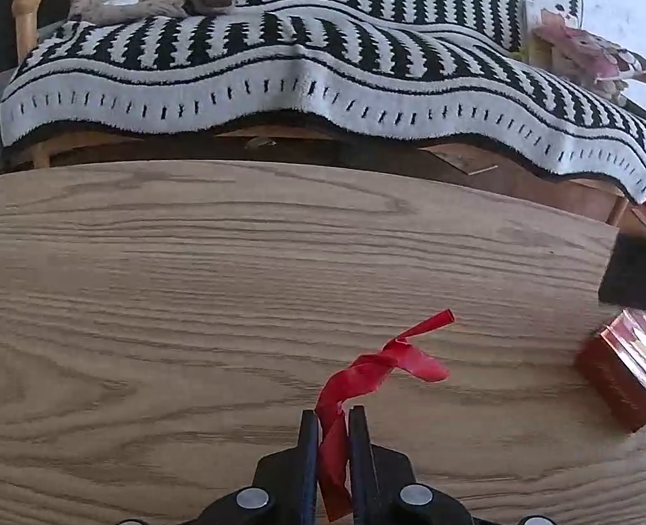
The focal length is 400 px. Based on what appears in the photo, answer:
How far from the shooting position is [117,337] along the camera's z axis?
0.161m

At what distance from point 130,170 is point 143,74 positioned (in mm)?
485

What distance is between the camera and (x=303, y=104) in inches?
27.02

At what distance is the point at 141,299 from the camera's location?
0.588ft

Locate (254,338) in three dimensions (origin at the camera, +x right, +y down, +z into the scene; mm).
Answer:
(-30, 33, 171)

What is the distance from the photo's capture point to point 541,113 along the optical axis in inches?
29.11

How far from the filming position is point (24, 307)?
0.165 metres

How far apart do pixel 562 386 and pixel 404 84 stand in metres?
0.663

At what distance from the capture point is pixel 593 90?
2.930ft

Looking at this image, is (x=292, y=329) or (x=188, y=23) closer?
(x=292, y=329)

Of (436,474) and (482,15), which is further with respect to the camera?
(482,15)

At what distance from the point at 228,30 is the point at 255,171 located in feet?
1.794

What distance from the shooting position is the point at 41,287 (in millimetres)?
177

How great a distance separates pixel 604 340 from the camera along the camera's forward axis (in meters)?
0.167

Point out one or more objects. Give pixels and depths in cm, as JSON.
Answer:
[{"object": "table", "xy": [67, 356], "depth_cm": 14.9}]

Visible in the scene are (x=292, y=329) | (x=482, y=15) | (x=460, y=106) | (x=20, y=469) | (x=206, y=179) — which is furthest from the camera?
(x=482, y=15)

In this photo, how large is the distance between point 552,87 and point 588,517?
922 mm

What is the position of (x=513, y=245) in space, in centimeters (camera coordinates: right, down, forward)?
(13.3, -1.5, 25.6)
